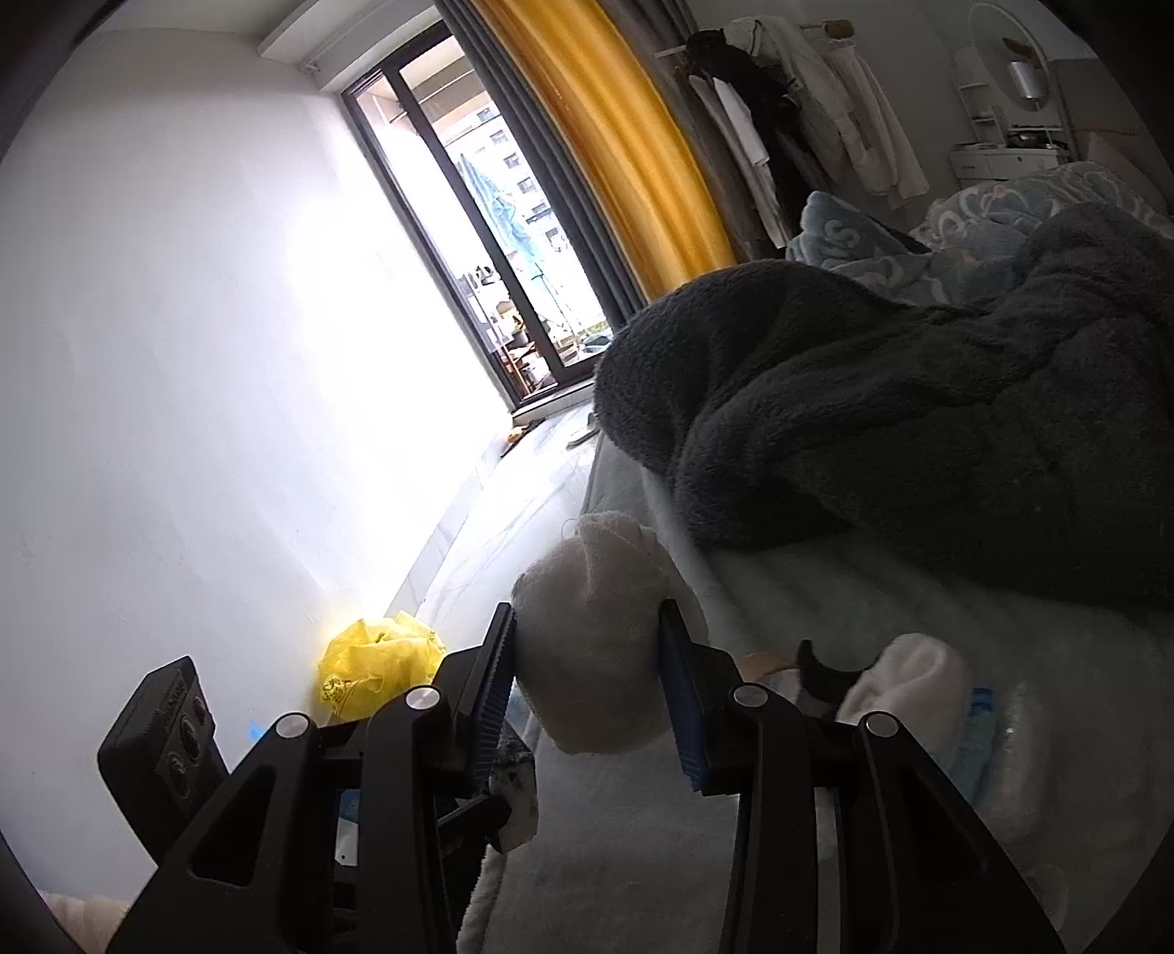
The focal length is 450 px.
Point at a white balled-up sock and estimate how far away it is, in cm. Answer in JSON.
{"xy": [591, 646], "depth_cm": 11.0}
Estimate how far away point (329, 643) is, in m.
0.983
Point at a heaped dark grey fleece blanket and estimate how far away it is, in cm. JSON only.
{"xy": [918, 426], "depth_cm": 19.9}
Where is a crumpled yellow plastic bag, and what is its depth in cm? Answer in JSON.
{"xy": [378, 665], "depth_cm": 91.9}
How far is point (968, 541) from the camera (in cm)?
17.5
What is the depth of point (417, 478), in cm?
156.5
